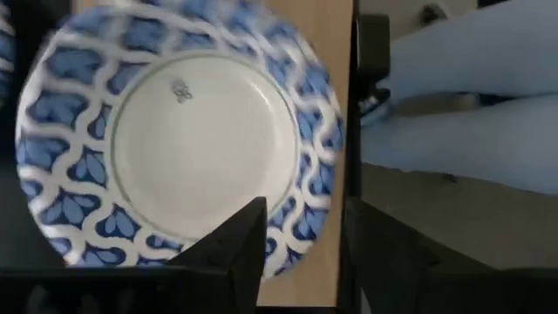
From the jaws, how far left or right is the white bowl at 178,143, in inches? 3.4 left
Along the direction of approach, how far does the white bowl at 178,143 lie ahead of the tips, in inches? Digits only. 4.0
